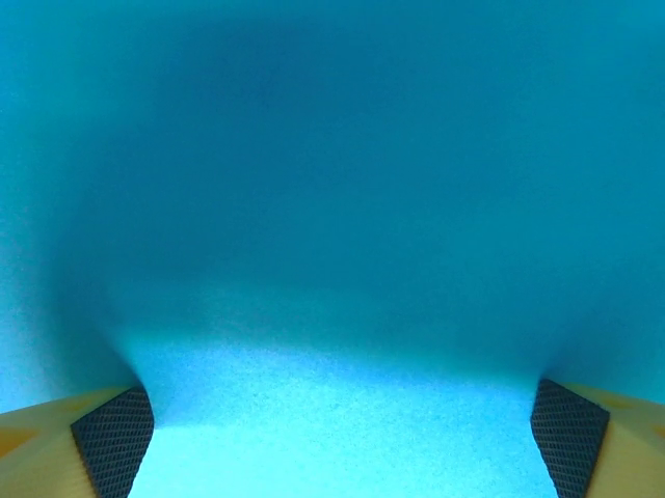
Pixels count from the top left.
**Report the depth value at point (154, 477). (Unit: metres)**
0.100 metres, roughly.

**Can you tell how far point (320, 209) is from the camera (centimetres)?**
Approximately 7.5 centimetres.

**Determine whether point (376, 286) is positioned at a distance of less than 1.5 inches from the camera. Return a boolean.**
false

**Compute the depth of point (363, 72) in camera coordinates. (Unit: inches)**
Depth: 2.6 inches.

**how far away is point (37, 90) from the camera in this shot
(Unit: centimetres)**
About 6.6 centimetres.

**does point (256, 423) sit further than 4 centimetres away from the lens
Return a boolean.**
true

